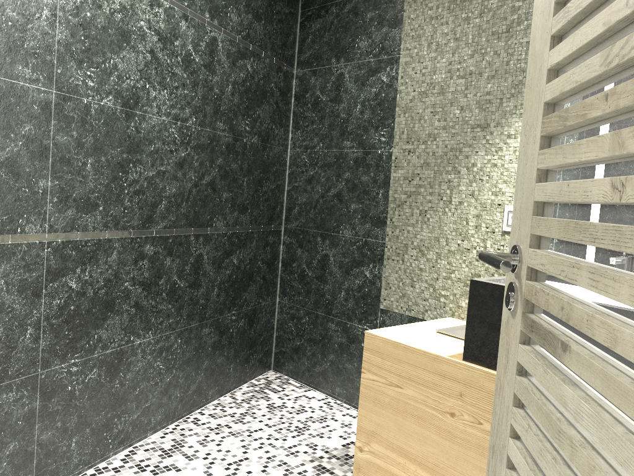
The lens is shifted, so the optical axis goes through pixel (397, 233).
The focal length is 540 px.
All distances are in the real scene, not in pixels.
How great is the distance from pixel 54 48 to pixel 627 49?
2.13 metres

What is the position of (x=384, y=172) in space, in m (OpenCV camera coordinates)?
(-0.08, -0.37, 3.28)

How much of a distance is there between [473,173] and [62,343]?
203 cm

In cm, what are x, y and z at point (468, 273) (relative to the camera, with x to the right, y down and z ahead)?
(37, 21, 285)

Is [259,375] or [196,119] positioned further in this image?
[259,375]

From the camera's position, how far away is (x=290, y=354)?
3875 millimetres

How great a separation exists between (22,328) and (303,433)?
1.51 meters

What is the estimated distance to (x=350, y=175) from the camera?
3.48 m

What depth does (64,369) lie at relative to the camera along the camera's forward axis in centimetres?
224

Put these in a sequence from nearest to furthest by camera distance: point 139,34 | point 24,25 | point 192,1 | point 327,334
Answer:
point 24,25 < point 139,34 < point 192,1 < point 327,334

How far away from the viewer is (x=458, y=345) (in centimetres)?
234

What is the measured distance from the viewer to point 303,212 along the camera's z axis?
3.80 m

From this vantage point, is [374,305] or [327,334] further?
[327,334]

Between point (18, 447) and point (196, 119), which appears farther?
point (196, 119)

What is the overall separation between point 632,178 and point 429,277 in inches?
92.4

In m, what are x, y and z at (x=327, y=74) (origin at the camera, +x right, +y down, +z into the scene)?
(-0.48, -1.07, 3.65)

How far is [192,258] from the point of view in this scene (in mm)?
2988

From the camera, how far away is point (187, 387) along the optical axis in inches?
120

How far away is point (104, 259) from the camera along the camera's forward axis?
7.84 feet

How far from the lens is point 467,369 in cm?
207

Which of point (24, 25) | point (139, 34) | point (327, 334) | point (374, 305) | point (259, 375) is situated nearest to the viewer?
point (24, 25)

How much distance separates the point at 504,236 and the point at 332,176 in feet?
4.53

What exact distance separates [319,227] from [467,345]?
1839mm
